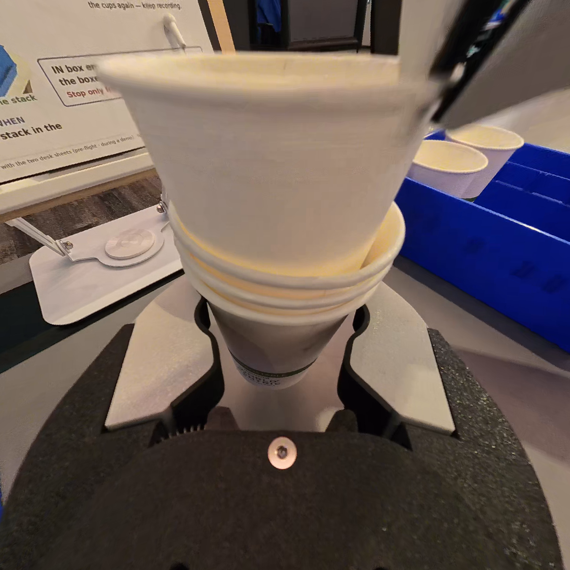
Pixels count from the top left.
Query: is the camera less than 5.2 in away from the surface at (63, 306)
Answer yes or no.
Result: No.
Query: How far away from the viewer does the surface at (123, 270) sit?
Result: Roughly 306 mm.
